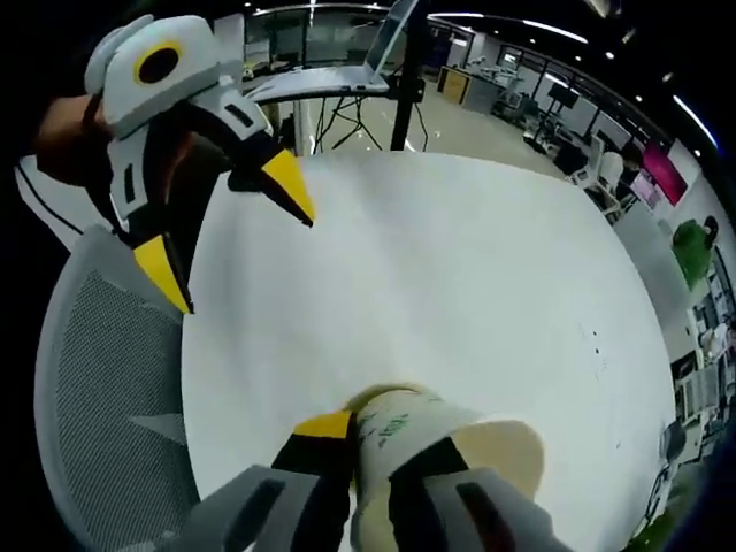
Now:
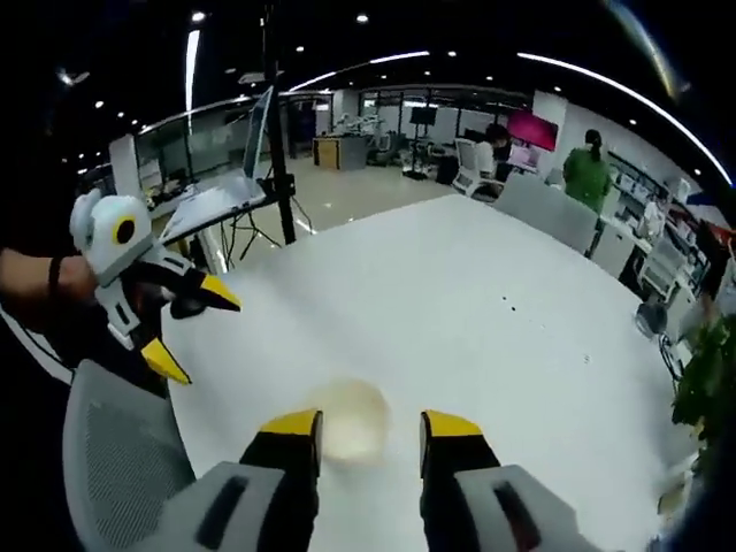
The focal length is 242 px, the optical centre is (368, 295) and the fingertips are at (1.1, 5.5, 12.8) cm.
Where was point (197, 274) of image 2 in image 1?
[266, 146]
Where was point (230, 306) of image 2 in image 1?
[295, 210]
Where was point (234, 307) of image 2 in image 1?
[299, 213]
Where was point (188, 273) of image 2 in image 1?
[252, 138]
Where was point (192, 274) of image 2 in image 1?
[258, 142]
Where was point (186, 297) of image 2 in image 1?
[243, 175]
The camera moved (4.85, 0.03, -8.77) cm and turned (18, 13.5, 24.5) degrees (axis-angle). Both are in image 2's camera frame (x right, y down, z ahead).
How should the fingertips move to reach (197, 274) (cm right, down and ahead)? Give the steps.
Same point in image 1: (266, 146)
Lens distortion: too large to triangulate
Depth ≈ 20.7 cm
Right of the camera ≈ -18.0 cm
Down from the camera ≈ -2.3 cm
Offset = (right, down, depth) − fingertips = (-18.0, -2.3, 20.7) − (1.1, 5.5, 12.8) = (-19.1, -7.8, 7.9) cm
Would the fingertips close on that exact spot? no
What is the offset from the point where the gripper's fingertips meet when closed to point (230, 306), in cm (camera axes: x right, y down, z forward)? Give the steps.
Same point in image 1: (295, 210)
Lens distortion: too large to triangulate
Depth ≈ 22.0 cm
Right of the camera ≈ -14.2 cm
Down from the camera ≈ 1.1 cm
Offset = (right, down, depth) − fingertips = (-14.2, 1.1, 22.0) − (1.1, 5.5, 12.8) = (-15.3, -4.4, 9.2) cm
Would the fingertips close on that exact spot? no
